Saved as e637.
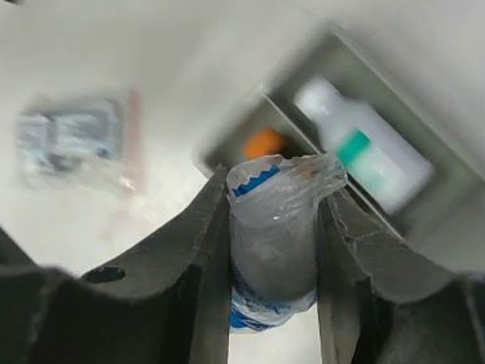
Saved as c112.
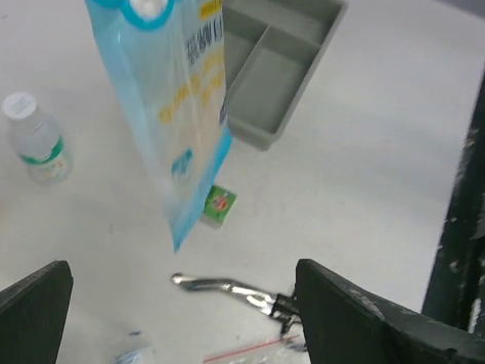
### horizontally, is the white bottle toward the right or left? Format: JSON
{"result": "left"}

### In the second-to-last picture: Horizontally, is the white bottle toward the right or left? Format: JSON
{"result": "right"}

